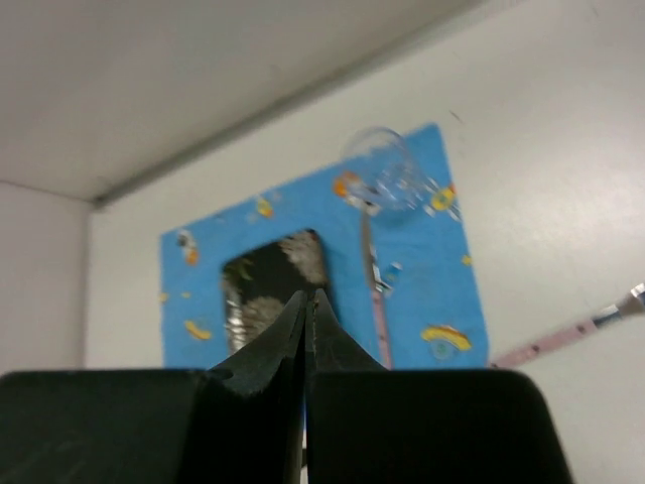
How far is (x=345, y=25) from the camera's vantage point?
541mm

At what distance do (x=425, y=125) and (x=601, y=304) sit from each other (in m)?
0.286

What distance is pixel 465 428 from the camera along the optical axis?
0.031 metres

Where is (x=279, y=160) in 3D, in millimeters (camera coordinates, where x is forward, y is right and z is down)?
(640, -72, -135)

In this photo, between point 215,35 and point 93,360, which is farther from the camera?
point 93,360

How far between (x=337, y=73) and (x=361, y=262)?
30.4 centimetres

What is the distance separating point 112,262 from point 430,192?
27.10 inches

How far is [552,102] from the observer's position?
17.29 inches

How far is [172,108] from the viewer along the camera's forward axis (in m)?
0.661

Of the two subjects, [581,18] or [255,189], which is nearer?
[581,18]

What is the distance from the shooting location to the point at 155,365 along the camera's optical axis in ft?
2.332

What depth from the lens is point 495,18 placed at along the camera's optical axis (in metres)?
0.494

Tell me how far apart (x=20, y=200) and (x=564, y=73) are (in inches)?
38.95

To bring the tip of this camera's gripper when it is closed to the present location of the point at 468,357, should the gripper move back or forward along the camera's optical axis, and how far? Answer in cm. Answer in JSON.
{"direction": "forward", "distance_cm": 29.0}

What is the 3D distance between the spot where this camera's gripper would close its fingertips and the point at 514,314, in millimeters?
348

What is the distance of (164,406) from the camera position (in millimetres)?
32

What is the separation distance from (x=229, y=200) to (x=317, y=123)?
20.2cm

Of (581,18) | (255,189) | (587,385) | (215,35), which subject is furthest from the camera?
(255,189)

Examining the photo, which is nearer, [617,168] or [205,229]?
[617,168]

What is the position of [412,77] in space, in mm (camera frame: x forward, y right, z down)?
(540, 120, -229)

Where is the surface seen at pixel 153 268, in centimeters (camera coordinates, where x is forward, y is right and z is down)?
(76.3, -32.8, 4.6)

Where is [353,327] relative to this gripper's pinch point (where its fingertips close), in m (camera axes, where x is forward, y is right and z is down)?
(0.369, 0.043, 0.088)

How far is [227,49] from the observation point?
0.558 metres

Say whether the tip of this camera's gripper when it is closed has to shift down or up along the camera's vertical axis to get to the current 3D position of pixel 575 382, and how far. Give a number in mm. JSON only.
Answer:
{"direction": "down", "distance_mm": 115}

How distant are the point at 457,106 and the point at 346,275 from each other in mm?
259

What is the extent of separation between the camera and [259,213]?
2.101 ft

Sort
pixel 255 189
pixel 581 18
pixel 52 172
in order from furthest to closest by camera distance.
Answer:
pixel 52 172 > pixel 255 189 > pixel 581 18
